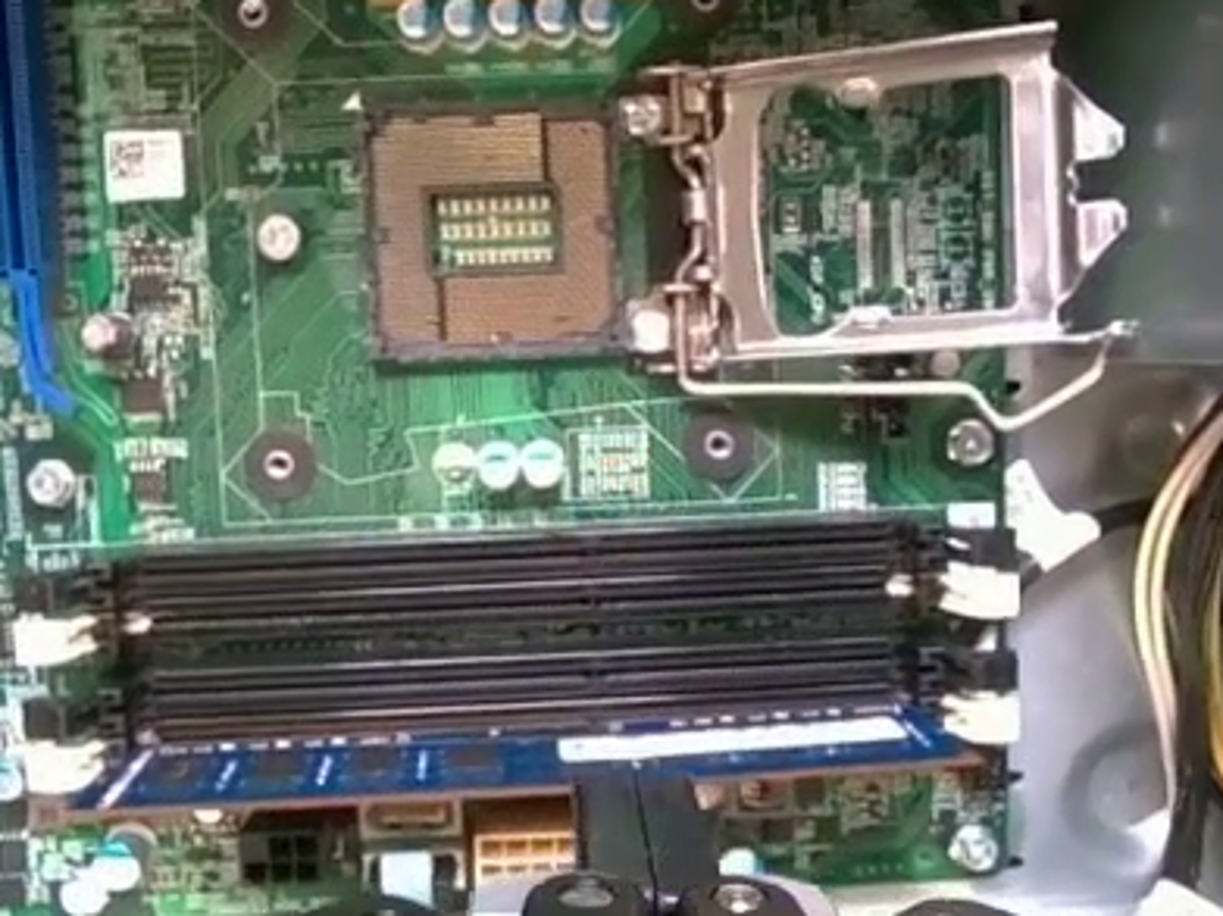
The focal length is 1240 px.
Discarding the one that sits lower in the picture, which of the ram at x=323, y=773 or the raised silver bracket at x=877, y=198 is kept?
Answer: the raised silver bracket
In a horizontally flipped copy of this photo, is the processor socket at x=483, y=223 to the left or right of the raised silver bracket at x=877, y=198?
Answer: right
With scissors working up from the picture's bottom, which of the raised silver bracket at x=877, y=198 or the ram at x=323, y=773 do they reach first?
Answer: the ram
The raised silver bracket at x=877, y=198 never gets reached by a sideways scan starting at the image centre if the scan goes which way, right or left?
Answer: left
